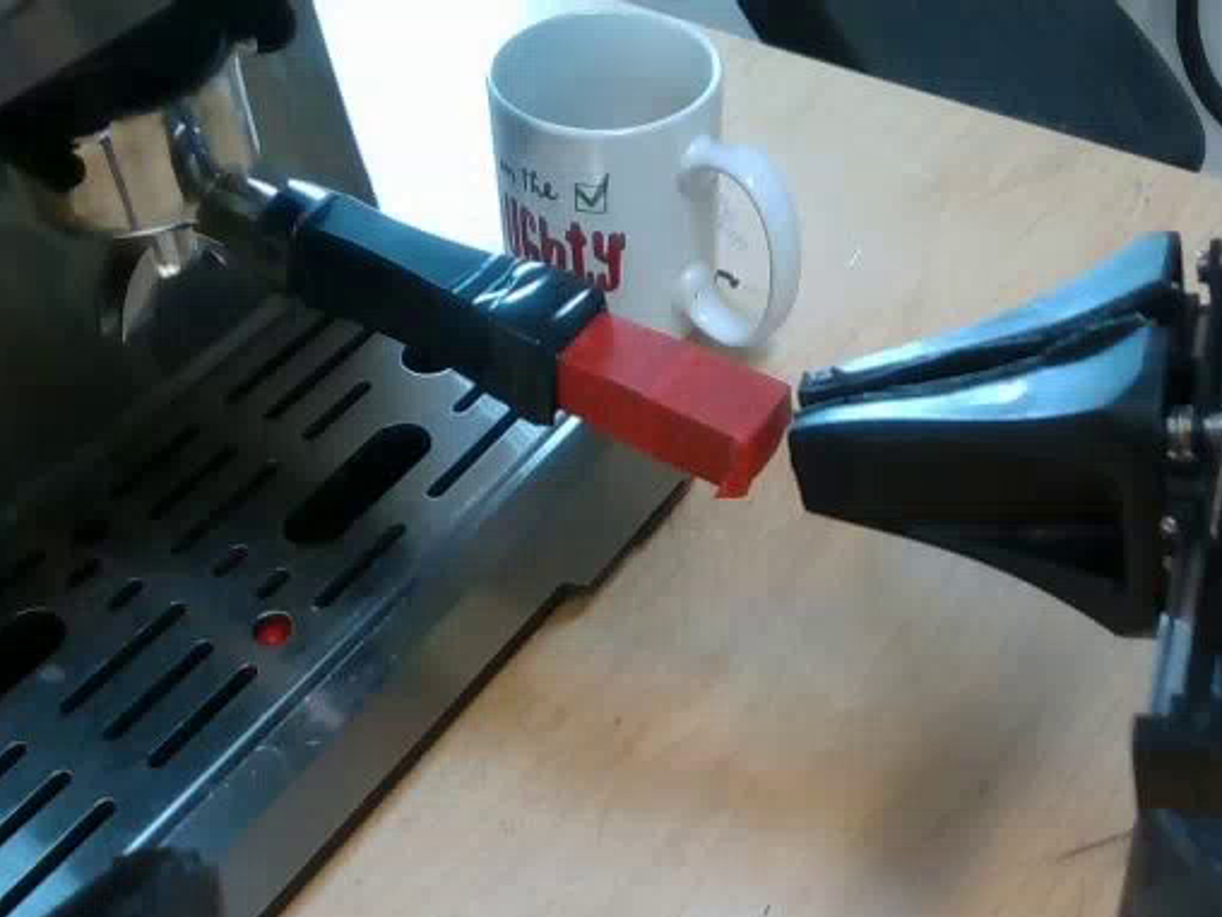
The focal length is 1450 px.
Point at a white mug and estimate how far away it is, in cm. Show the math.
Position in the image: (604, 97)
Opposite edges: (499, 179), (782, 179)
Apparent size = 782 - 499 = 283 px
Physical size ≈ 9.8 cm
Distance = focal length * physical size / apparent size = 1450 * 9.8 / 283 = 50.2 cm
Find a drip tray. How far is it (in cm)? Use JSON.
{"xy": [210, 639], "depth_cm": 38.8}
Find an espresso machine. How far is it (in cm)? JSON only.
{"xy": [198, 542], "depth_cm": 41.0}
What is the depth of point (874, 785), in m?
0.421
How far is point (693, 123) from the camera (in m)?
0.482
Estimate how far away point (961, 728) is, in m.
0.433
